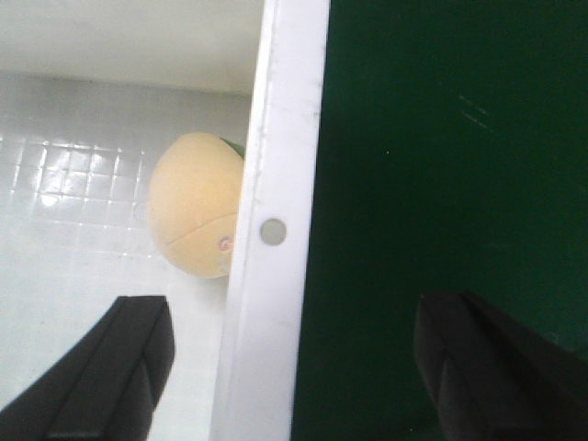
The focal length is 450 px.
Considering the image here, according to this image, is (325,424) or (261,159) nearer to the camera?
(261,159)

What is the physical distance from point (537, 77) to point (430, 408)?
10.86 inches

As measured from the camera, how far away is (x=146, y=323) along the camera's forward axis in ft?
0.33

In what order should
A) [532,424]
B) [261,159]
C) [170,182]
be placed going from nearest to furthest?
[532,424] < [261,159] < [170,182]

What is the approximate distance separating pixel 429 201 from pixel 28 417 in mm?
328

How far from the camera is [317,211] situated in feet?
1.19

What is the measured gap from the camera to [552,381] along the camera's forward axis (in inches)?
3.01

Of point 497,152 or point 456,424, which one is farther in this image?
point 497,152

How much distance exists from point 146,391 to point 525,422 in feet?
0.23

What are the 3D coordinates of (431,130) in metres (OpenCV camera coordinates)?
(0.111, -0.060, 0.370)

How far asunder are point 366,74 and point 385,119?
1.65 inches

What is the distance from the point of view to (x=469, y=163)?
36.6 centimetres

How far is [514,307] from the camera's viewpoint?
13.61 inches

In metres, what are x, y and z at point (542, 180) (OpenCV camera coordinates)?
(0.197, -0.019, 0.364)

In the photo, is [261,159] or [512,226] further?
[512,226]

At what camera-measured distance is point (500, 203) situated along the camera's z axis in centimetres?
36.1

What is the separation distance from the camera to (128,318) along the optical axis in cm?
10.2

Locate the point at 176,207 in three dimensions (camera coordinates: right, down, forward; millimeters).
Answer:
(-66, 1, 258)

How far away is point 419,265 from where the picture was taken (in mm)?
355

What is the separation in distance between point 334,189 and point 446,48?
15.2 centimetres

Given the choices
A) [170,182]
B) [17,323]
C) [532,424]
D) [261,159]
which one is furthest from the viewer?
[17,323]

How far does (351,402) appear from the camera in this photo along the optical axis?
340 millimetres

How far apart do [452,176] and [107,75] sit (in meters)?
0.28
